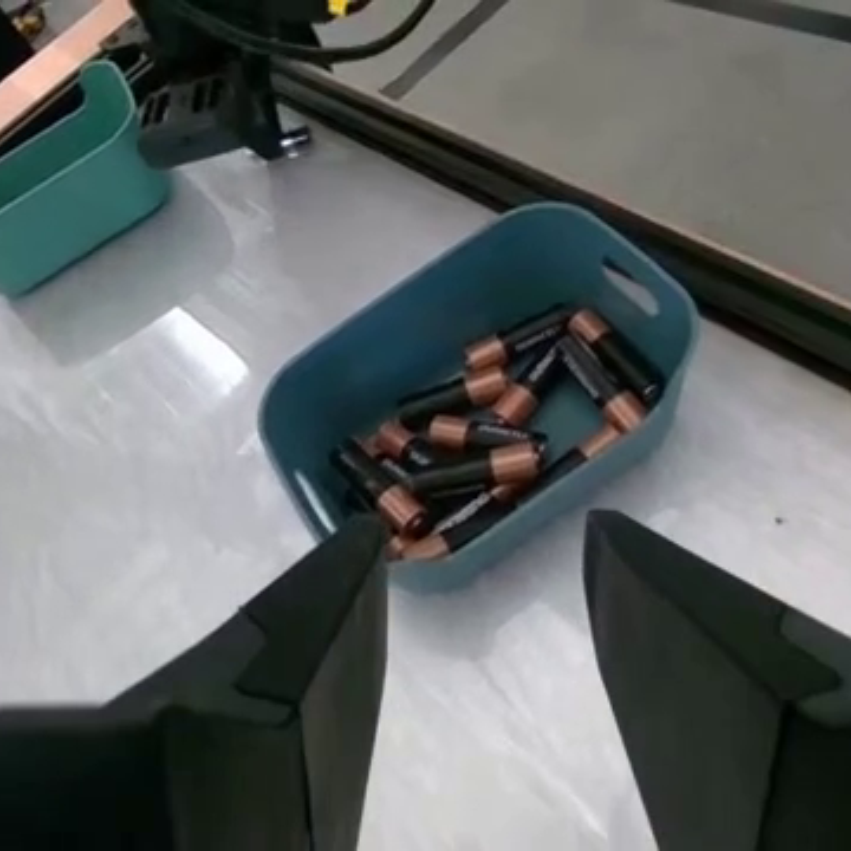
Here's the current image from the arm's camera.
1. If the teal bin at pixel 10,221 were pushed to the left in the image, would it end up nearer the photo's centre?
no
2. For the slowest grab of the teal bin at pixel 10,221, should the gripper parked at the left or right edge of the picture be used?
right
